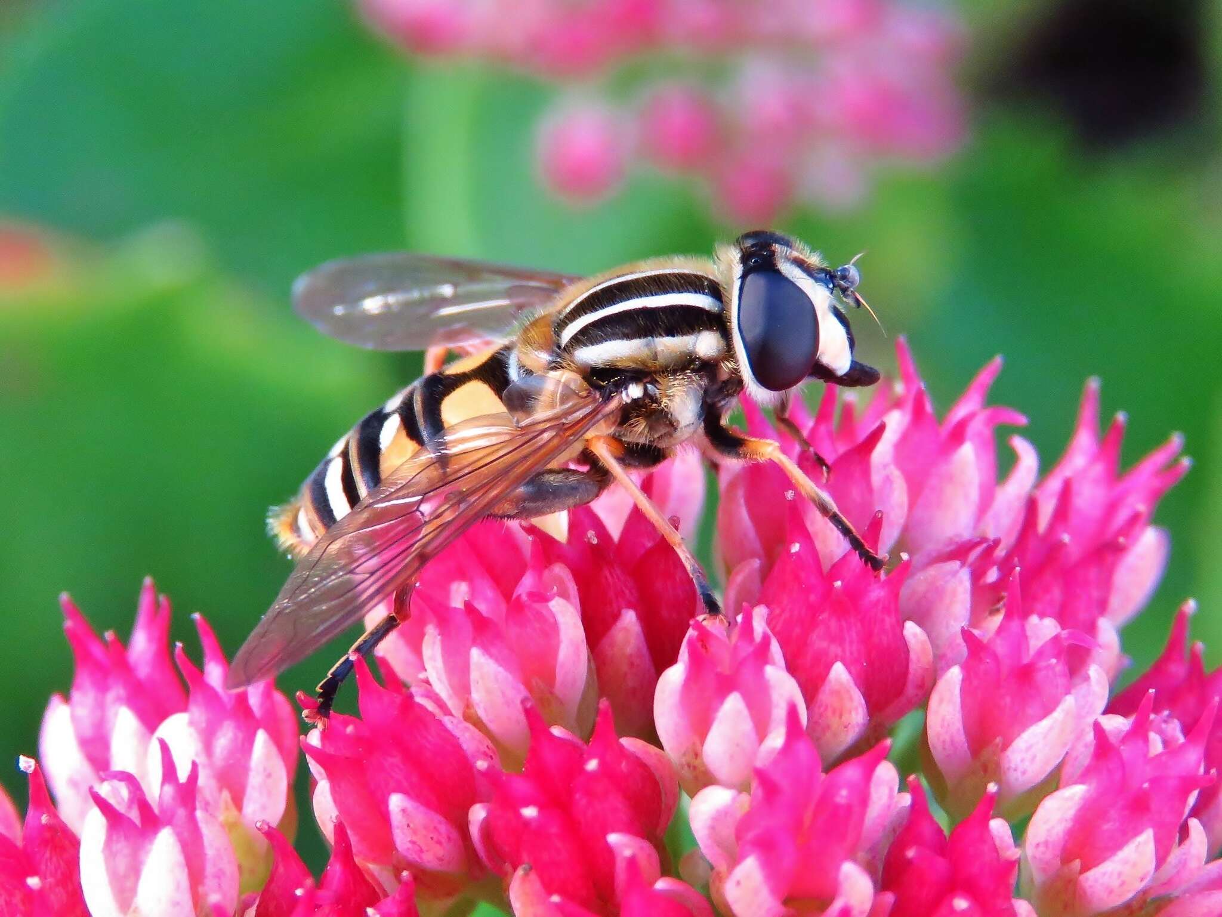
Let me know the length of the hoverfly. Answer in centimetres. 1.4
